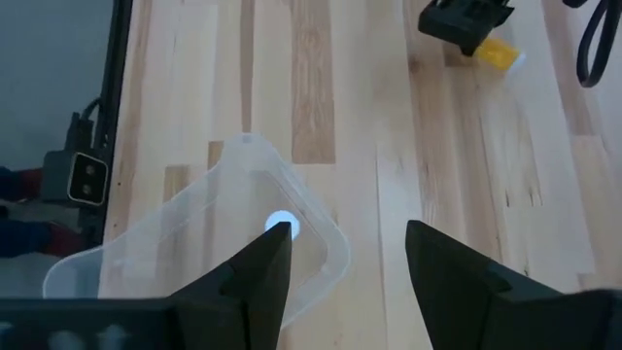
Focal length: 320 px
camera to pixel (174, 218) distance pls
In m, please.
0.318 metres
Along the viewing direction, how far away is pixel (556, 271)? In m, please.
0.315 metres
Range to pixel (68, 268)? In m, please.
0.236 metres
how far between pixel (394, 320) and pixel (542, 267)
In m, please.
0.161 metres
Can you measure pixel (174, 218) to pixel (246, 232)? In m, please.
0.075 metres
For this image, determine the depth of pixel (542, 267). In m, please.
0.316 metres
